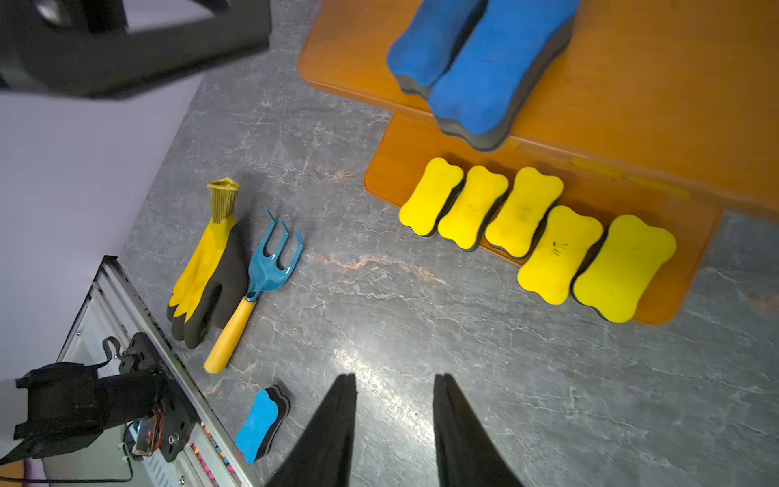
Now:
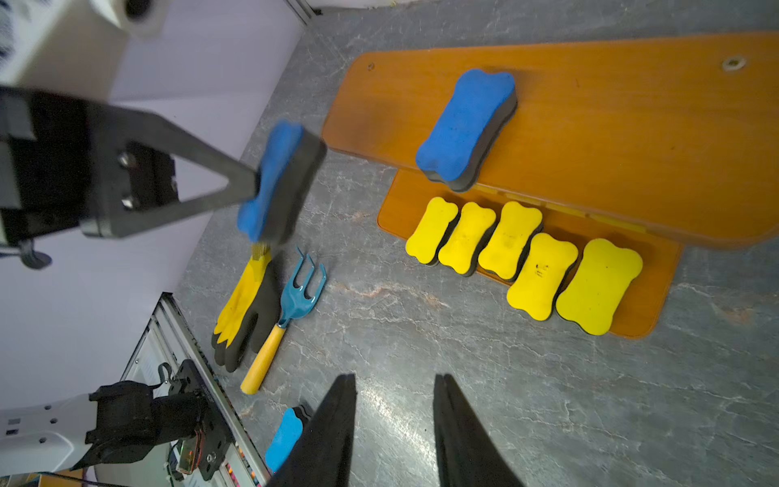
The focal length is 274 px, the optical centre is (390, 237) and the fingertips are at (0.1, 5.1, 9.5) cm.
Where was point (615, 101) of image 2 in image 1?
[727, 31]
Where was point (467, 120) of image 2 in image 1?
[508, 48]
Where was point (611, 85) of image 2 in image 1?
[723, 8]
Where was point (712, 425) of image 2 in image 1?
[724, 414]
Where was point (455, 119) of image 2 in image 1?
[489, 46]
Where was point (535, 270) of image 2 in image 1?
[552, 248]
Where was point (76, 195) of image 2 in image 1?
out of view
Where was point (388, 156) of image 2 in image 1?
[391, 97]
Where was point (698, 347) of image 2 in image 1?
[718, 335]
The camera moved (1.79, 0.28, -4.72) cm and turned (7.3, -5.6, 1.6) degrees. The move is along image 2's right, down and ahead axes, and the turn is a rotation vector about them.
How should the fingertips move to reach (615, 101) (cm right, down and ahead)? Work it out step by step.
Match in image 1: (727, 31)
Lens distortion: small
Corrected for the turn = (727, 31) rotated by (-7.3, 5.6, -1.6) degrees = (761, 49)
Parallax in x = 761 - 615 = 146 px
Pixels from centre = 761 - 390 = 371 px
Depth = (focal length · move right - pixels from centre · move ahead) / parallax = (274 · 1.79 - 371 · (-4.72)) / 146 = (490.46 - (-1751.12)) / 146 = 2241.58 / 146 = 15.4 cm
Right of the camera ≈ 12.7 cm
Down from the camera ≈ -7.1 cm
Offset = (right, down, depth) - fingertips = (12.7, -7.1, 15.4) - (0.1, 5.1, 9.5) = (12.6, -12.2, 5.9) cm
Would closing now pinch that exact spot? no
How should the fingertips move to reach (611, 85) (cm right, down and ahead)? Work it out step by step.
Match in image 1: (723, 8)
Lens distortion: small
Corrected for the turn = (723, 8) rotated by (-7.3, 5.6, -1.6) degrees = (751, 28)
Parallax in x = 751 - 611 = 140 px
Pixels from centre = 751 - 390 = 361 px
Depth = (focal length · move right - pixels from centre · move ahead) / parallax = (274 · 1.79 - 361 · (-4.72)) / 140 = (490.46 - (-1703.92)) / 140 = 2194.38 / 140 = 15.7 cm
Right of the camera ≈ 12.7 cm
Down from the camera ≈ -8.2 cm
Offset = (right, down, depth) - fingertips = (12.7, -8.2, 15.7) - (0.1, 5.1, 9.5) = (12.6, -13.3, 6.2) cm
Would closing now pinch that exact spot? no
